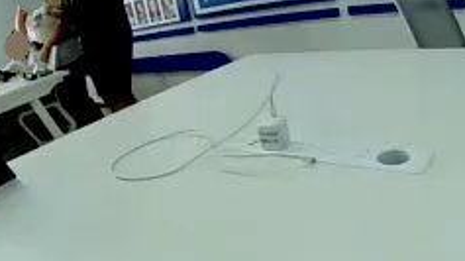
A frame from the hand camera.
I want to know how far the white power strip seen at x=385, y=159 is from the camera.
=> 0.466 m
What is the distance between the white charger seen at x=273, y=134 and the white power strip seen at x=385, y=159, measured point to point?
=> 0.153 m
